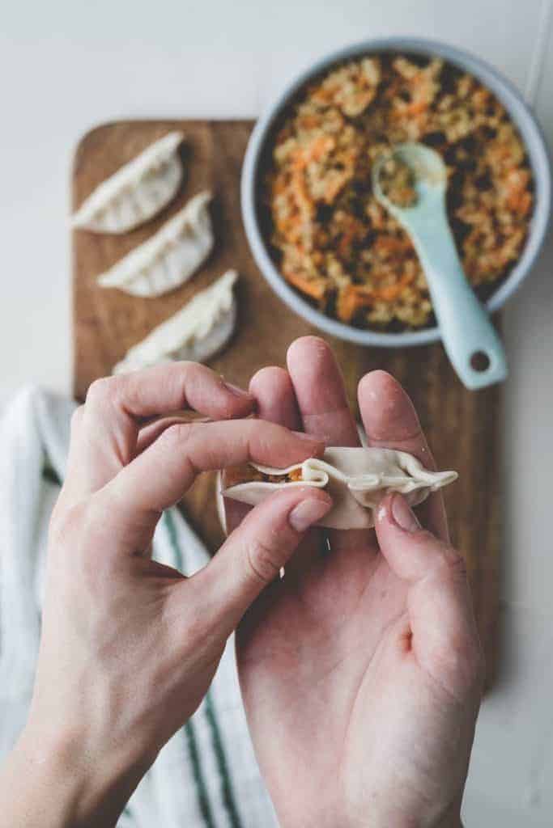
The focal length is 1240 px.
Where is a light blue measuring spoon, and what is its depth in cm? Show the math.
Location: (445, 269)
Edges: (401, 145), (485, 385)
Span in the image = sqrt((485 - 401)^2 + (385 - 145)^2) = 254 px
Actual span: about 12.5 cm
Distance = focal length * actual span / span in the image = 1240 * 12.5 / 254 = 61.0 cm
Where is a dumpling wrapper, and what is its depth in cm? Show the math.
Location: (350, 483)
Edges: (221, 491), (457, 476)
Span in the image = sqrt((457 - 221)^2 + (491 - 476)^2) = 236 px
Actual span: about 9.6 cm
Distance = focal length * actual span / span in the image = 1240 * 9.6 / 236 = 50.4 cm
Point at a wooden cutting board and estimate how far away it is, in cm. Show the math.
Location: (272, 336)
Edges: (73, 171), (495, 526)
Span in the image = sqrt((495 - 73)^2 + (526 - 171)^2) = 551 px
Actual span: about 29.9 cm
Distance = focal length * actual span / span in the image = 1240 * 29.9 / 551 = 67.3 cm
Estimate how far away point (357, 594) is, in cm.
52.4
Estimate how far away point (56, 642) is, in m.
0.482
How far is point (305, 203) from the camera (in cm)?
62.0
